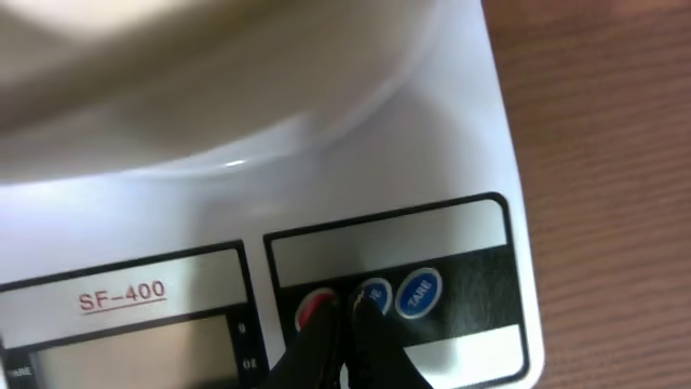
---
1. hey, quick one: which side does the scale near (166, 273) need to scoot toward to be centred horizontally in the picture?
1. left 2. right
2
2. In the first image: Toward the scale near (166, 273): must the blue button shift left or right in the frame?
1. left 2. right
1
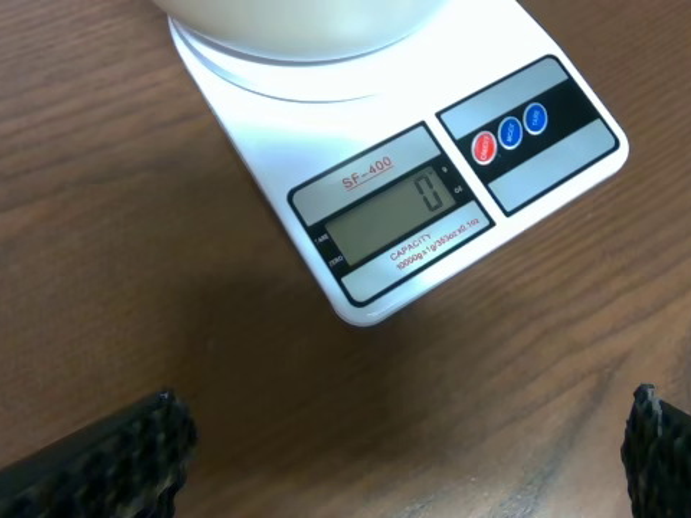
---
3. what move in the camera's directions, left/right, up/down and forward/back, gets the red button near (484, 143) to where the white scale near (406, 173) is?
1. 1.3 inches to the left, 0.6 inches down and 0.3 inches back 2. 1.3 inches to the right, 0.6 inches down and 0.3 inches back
1
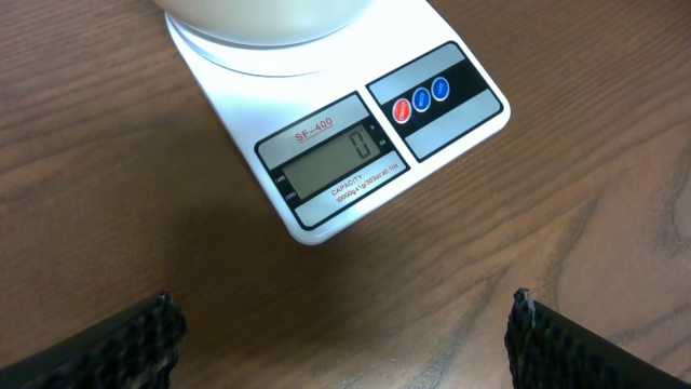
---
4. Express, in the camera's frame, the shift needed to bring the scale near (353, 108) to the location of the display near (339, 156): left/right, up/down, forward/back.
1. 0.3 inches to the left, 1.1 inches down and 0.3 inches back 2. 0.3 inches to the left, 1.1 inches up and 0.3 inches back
1
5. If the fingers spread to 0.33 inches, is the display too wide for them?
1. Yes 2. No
1
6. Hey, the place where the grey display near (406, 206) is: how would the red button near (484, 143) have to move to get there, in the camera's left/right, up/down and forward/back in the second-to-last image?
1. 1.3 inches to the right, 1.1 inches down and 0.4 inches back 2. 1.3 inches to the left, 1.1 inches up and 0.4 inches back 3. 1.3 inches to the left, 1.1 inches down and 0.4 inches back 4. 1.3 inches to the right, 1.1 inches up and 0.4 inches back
3
